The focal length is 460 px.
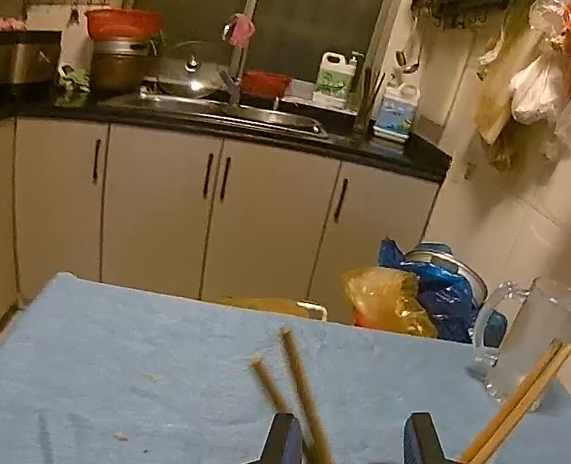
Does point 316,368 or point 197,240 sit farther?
point 197,240

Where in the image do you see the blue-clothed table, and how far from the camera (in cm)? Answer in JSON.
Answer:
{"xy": [73, 408], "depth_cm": 35.7}

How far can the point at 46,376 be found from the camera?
0.385 m

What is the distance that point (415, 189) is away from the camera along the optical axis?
1458mm

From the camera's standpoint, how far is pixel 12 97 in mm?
1276

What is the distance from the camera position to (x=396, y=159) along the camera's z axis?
144.0 centimetres

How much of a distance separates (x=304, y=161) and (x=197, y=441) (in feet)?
3.717

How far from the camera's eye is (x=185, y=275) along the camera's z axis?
5.067 ft

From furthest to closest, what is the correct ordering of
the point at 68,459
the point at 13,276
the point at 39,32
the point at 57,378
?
the point at 13,276, the point at 39,32, the point at 57,378, the point at 68,459

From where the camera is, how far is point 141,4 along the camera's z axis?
5.823 feet

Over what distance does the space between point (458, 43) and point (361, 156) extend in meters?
0.577

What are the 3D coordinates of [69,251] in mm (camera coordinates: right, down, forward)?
(-758, 40, 1493)

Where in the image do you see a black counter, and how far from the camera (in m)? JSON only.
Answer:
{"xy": [72, 106], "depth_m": 1.342}

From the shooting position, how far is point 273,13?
183.3 centimetres

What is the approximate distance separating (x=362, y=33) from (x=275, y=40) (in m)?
0.371

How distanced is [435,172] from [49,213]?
1.298m

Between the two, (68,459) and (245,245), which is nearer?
(68,459)

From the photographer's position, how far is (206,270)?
1.538m

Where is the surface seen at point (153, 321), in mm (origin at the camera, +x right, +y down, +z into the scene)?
(-153, 97, 505)
